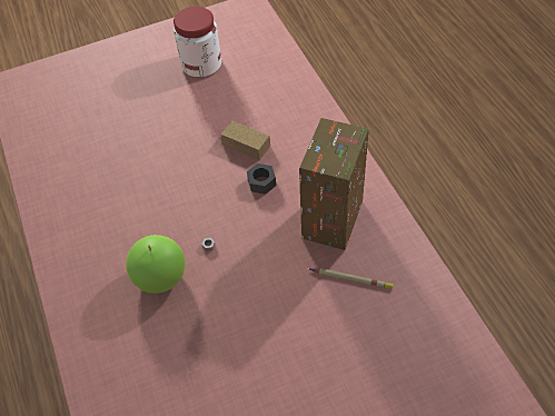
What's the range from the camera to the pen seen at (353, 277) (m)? 0.927 metres
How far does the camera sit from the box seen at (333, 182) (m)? 0.846 metres
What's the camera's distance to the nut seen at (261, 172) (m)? 1.035 metres
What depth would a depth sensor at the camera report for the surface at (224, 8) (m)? 1.273 metres
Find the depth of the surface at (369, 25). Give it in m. 2.483 metres
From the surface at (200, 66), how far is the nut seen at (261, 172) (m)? 0.235 metres
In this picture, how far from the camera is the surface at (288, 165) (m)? 1.053 metres
